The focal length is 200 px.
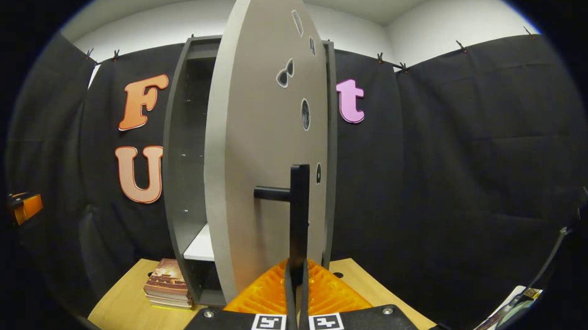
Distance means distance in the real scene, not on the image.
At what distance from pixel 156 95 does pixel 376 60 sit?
1.024 meters

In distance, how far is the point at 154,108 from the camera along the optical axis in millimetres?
632

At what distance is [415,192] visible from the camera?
0.720 metres

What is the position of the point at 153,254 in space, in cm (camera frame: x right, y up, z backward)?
(-63.9, -45.0, -64.4)

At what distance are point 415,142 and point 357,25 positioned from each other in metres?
1.112

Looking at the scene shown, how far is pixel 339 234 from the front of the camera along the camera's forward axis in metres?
0.796

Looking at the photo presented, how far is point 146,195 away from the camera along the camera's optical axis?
24.68 inches

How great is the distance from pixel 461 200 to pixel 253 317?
2.531ft

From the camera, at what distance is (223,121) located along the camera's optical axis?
0.087 m

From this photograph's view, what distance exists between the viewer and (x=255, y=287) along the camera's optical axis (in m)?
0.089

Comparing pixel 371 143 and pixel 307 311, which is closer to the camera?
pixel 307 311

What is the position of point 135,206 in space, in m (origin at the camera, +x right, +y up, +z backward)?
(-0.667, -0.193, -0.624)

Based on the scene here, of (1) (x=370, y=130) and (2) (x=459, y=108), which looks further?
(1) (x=370, y=130)

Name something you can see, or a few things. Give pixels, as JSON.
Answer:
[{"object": "door", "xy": [259, 147]}]

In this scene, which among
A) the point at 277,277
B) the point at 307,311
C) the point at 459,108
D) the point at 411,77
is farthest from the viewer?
the point at 411,77

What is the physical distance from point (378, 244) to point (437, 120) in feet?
2.274

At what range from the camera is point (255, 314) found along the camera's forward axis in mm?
61

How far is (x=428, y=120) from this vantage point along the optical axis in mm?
665
